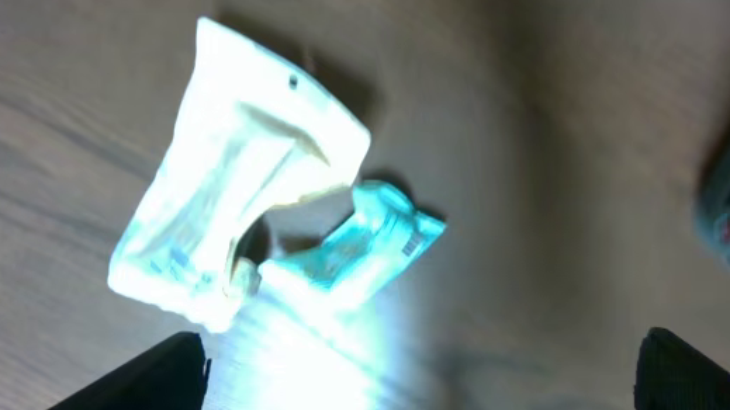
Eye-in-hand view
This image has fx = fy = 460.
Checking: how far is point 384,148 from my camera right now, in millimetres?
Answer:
Point 384,148 sits about 367 millimetres away.
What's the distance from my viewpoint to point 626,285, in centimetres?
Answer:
37.5 centimetres from the camera.
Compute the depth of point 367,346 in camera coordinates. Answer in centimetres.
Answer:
38.4 centimetres, roughly.
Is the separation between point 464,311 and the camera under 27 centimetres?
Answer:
no
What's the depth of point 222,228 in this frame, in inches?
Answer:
Around 12.6 inches.
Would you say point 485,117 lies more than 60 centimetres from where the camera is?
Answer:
no
